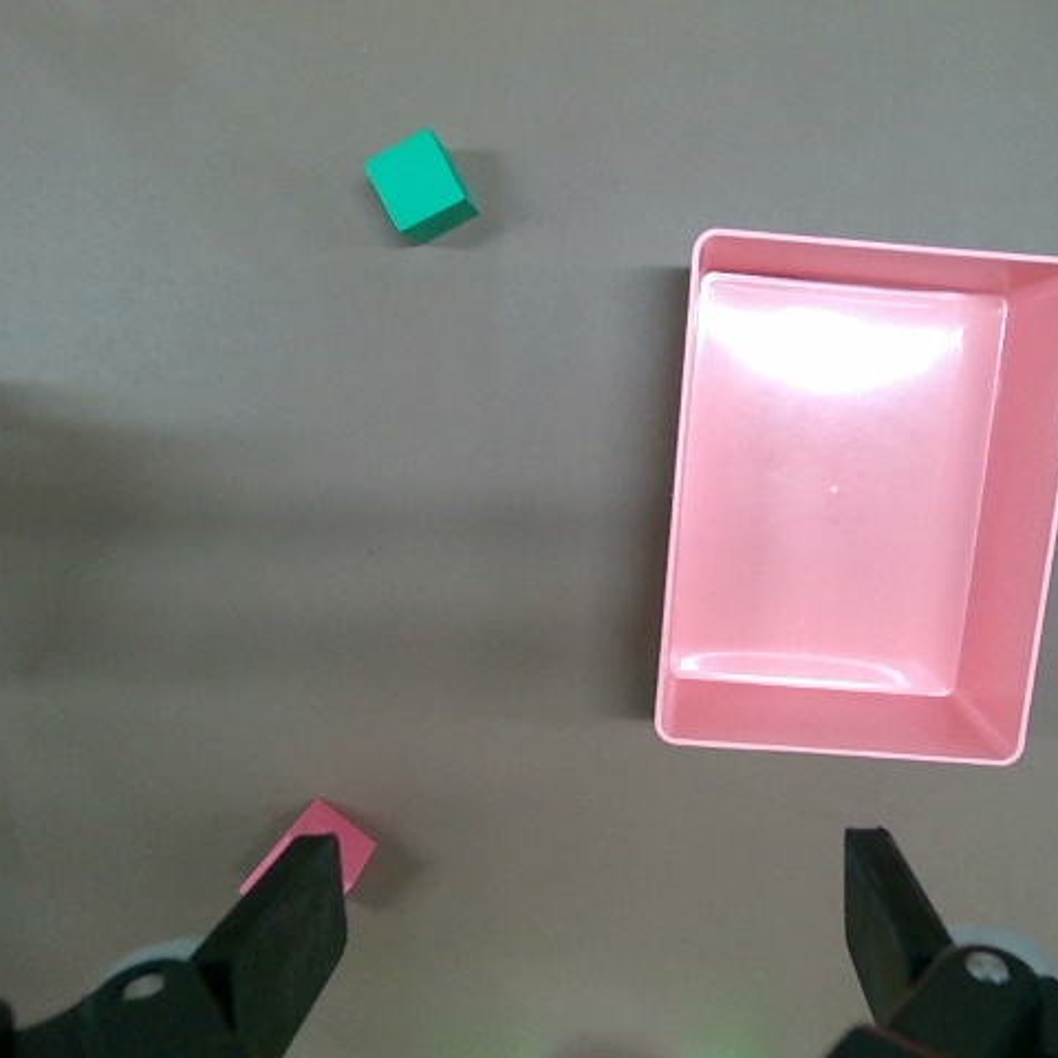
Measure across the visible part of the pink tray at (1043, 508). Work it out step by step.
Actual size ≈ 25.6 cm
Edges: (676, 485), (1056, 517)
Apparent size = sqrt((1056 - 676)^2 + (517 - 485)^2) = 381 px
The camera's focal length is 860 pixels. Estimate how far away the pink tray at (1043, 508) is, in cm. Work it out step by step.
Depth = focal length * actual size / apparent size = 860 * 25.6 / 381 = 57.8 cm
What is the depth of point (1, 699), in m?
0.66
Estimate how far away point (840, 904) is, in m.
0.68
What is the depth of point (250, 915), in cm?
12.0
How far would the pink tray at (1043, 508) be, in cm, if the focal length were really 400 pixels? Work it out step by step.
Depth = focal length * actual size / apparent size = 400 * 25.6 / 381 = 26.9 cm
